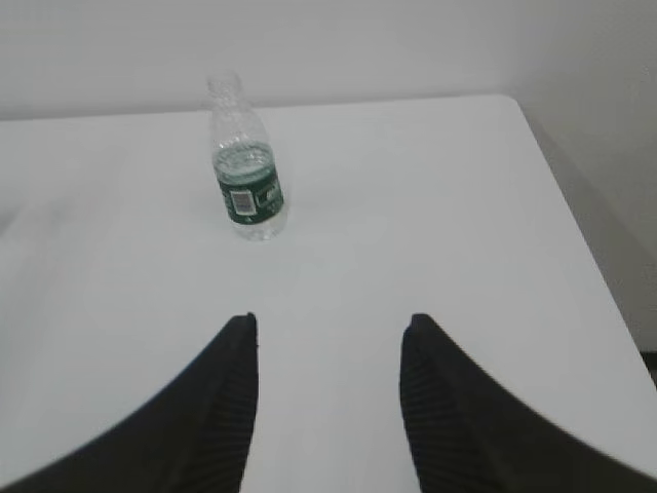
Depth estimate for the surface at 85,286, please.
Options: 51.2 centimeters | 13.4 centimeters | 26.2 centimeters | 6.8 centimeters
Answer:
51.2 centimeters
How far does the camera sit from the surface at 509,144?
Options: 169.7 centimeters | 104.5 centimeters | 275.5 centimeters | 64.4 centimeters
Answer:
64.4 centimeters
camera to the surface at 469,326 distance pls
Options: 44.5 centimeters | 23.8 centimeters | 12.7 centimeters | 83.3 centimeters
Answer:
44.5 centimeters
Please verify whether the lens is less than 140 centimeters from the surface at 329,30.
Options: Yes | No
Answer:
Yes
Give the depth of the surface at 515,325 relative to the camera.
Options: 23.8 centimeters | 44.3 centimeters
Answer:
44.3 centimeters
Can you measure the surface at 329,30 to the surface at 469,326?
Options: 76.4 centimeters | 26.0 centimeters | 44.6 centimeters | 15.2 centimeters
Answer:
44.6 centimeters
